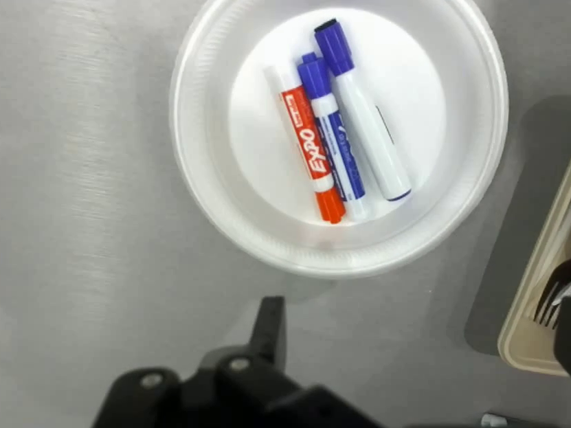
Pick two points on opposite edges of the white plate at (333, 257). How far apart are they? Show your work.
Physical span: about 22.4 cm
Edges: (172, 139), (505, 139)
Span in pixels = 505 - 172 = 333 px
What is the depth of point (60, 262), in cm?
41.0
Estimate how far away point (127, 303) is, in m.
0.43
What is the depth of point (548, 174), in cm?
37.9
